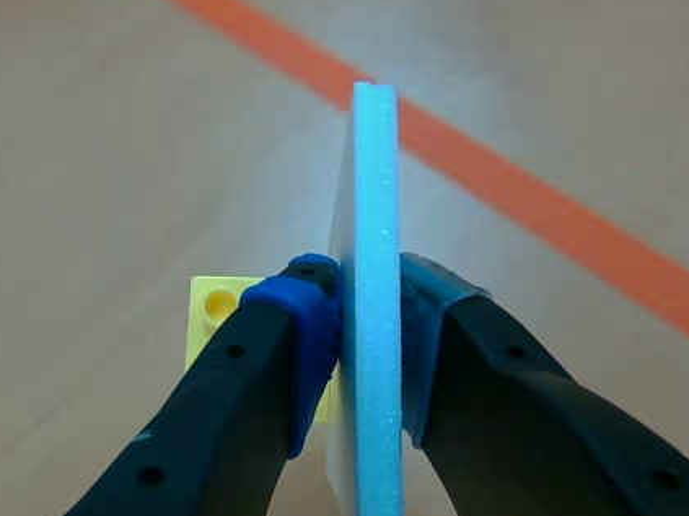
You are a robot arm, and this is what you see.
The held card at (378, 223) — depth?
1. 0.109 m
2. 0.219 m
1. 0.109 m
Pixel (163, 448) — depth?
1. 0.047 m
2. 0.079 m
2. 0.079 m
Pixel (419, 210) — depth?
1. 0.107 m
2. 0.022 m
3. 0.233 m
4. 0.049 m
3. 0.233 m
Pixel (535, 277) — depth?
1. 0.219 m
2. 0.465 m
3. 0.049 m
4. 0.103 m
1. 0.219 m
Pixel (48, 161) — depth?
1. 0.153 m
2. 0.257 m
2. 0.257 m
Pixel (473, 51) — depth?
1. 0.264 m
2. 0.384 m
1. 0.264 m
